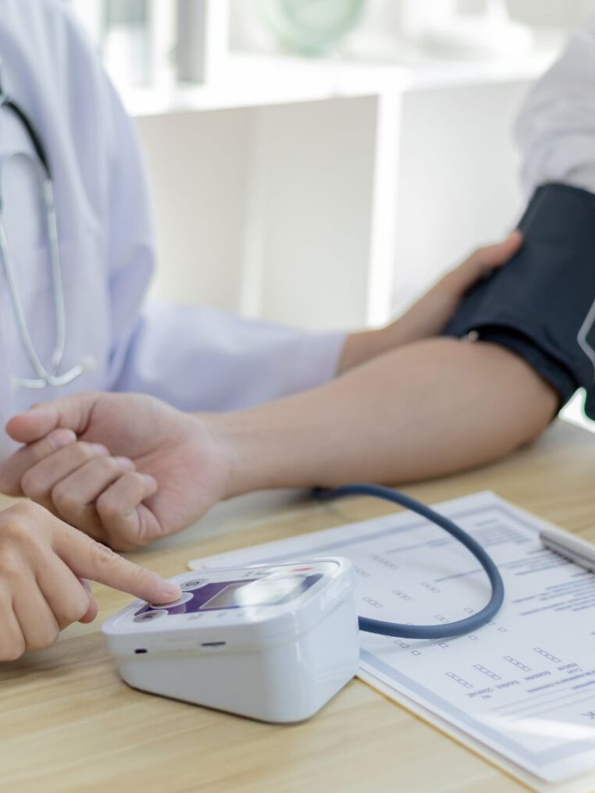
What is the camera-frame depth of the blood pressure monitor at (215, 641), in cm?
104.0
